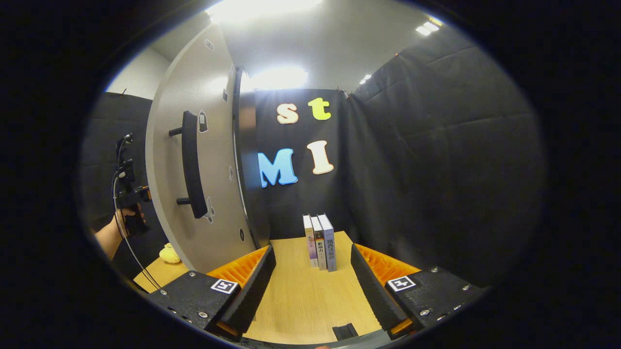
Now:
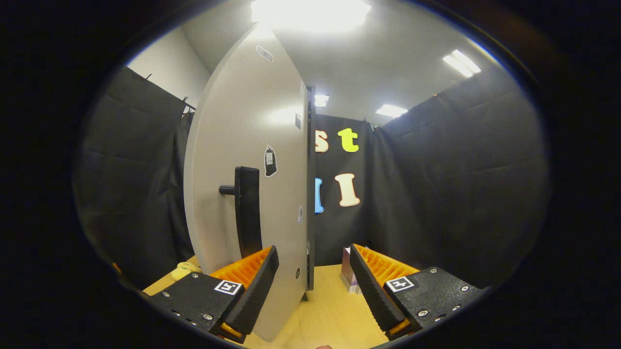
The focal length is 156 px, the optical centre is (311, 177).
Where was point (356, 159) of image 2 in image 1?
[328, 126]
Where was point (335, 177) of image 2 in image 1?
[307, 146]
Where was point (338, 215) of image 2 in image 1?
[312, 184]
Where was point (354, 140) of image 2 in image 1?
[325, 108]
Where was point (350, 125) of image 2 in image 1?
[321, 94]
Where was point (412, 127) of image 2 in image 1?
[379, 88]
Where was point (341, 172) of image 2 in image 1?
[313, 140]
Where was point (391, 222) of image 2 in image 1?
[369, 189]
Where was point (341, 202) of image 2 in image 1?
[314, 170]
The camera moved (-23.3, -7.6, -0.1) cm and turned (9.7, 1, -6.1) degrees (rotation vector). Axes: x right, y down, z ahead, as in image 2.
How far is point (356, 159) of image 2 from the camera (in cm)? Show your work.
Same point in image 1: (328, 126)
Lens distortion: too large to triangulate
Depth by eye: about 133.8 cm
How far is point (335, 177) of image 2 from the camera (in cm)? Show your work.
Same point in image 1: (307, 146)
Lens distortion: small
Without the rotation = (307, 146) rotated by (-9.7, -1, 6.1) degrees = (306, 172)
Disparity in x = 306 - 335 = -29 px
Pixels from centre = 306 - 311 = -5 px
Depth = (focal length * move right - pixels from centre * move ahead) / disparity = (156 * (-23.3) - (-5) * (-0.1)) / (-29) = (-3634.8 - 0.5) / (-29) = -3635.3 / (-29) = 125.4 cm
